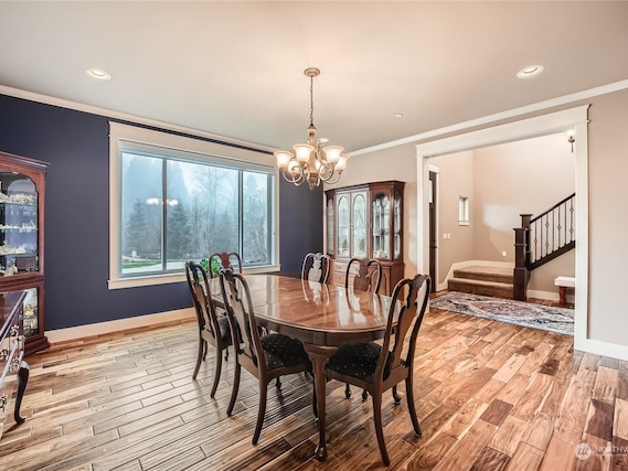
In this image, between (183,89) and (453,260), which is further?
(453,260)

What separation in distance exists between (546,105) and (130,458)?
484 cm

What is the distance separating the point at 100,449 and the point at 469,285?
6.28 m

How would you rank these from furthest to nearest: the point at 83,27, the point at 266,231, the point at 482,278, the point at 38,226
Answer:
1. the point at 482,278
2. the point at 266,231
3. the point at 38,226
4. the point at 83,27

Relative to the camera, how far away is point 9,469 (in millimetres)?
1564

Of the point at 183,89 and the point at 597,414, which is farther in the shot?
the point at 183,89

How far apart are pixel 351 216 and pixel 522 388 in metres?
3.36

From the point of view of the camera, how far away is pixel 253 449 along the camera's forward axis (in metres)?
1.77

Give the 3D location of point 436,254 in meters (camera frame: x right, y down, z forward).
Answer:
(2.54, 0.39, 6.43)

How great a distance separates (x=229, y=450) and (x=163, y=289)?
9.46ft

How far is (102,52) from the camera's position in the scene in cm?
238

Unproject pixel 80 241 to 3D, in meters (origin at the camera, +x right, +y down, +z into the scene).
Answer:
(-2.74, 0.06, 3.46)

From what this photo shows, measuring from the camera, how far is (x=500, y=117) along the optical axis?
379 cm

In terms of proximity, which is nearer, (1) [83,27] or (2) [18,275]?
(1) [83,27]

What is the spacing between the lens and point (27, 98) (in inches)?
123

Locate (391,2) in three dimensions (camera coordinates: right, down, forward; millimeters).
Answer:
(475, -1441, 1900)

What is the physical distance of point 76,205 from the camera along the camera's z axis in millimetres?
3435

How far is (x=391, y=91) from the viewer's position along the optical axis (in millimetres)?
3104

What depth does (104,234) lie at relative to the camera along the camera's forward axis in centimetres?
363

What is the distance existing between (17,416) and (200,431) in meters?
1.21

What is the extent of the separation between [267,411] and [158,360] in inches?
56.4

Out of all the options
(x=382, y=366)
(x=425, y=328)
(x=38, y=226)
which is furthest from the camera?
(x=425, y=328)

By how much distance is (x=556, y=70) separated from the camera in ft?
9.07
